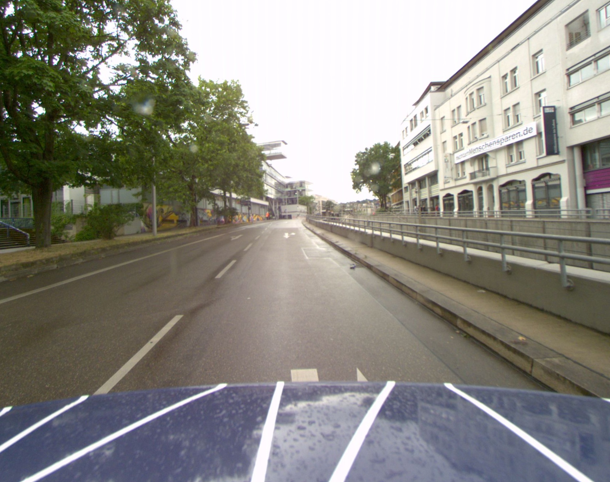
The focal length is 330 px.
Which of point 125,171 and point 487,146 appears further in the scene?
point 487,146

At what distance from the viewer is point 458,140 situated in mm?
42240

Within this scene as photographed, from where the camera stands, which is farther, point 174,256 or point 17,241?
point 17,241

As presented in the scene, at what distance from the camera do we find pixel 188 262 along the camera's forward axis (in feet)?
39.2

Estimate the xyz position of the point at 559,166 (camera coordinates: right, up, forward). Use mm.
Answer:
(20422, 6088, 27814)

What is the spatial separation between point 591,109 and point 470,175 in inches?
554

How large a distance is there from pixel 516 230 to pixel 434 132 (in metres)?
34.7

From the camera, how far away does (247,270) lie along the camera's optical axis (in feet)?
32.1

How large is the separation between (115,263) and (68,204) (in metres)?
23.8

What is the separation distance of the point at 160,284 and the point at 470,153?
39359 mm

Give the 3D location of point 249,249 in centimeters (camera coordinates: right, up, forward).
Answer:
(-271, -36, 1533)

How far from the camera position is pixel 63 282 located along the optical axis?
8763 mm

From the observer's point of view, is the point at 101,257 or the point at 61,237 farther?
the point at 61,237

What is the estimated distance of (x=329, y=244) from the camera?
52.2 feet

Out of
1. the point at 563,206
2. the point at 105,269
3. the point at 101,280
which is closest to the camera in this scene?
the point at 101,280

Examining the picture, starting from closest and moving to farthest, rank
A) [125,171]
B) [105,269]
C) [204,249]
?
1. [105,269]
2. [204,249]
3. [125,171]

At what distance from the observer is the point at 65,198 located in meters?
29.4

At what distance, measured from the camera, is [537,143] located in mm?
29701

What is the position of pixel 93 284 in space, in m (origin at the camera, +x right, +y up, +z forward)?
(-5.69, -1.15, 8.43)

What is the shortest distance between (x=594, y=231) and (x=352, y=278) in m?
10.2

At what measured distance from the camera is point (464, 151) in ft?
131

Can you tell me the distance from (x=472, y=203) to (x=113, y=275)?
152ft

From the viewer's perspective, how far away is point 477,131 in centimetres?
3683
